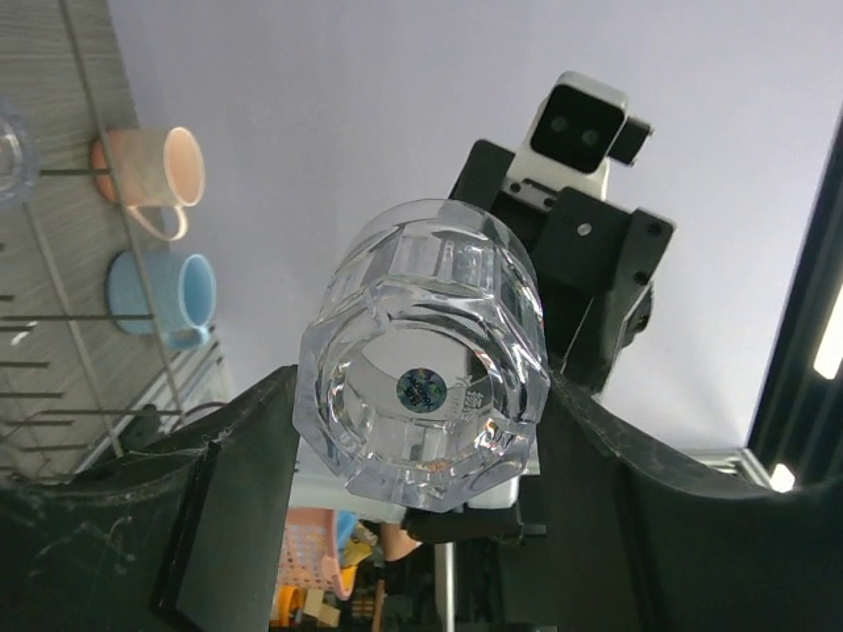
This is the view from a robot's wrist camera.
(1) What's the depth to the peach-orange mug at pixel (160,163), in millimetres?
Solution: 550 millimetres
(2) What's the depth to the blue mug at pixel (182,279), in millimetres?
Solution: 587 millimetres
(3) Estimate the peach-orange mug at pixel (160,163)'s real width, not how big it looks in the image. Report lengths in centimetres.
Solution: 10 centimetres
